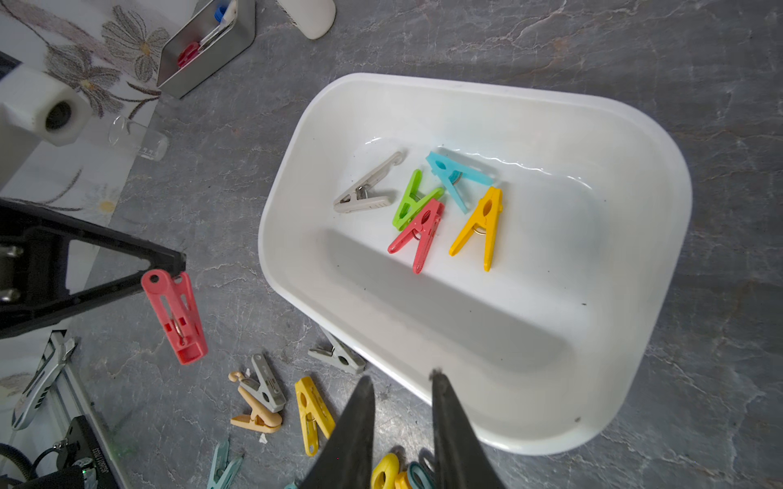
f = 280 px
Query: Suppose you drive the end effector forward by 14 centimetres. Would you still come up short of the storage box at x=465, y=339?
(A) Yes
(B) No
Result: (B) No
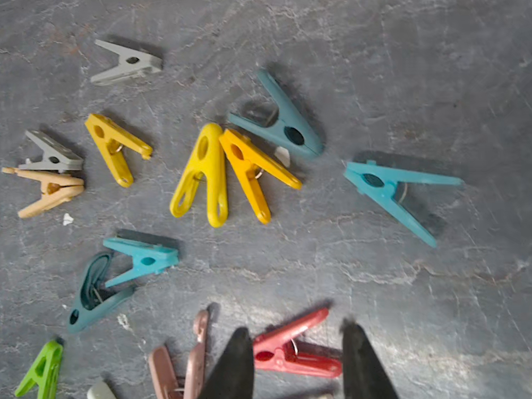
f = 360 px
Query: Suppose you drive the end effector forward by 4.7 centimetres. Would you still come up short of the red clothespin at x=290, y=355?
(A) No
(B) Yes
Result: (B) Yes
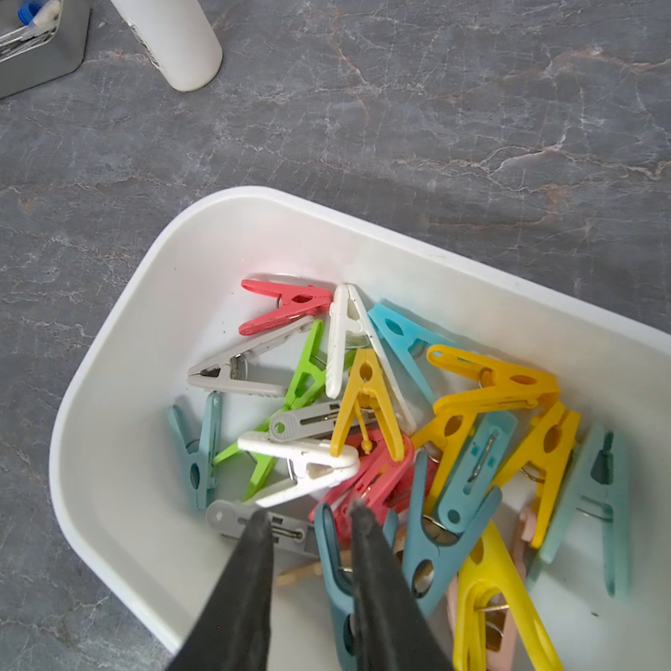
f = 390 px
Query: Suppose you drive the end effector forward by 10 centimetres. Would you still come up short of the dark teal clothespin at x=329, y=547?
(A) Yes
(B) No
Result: (B) No
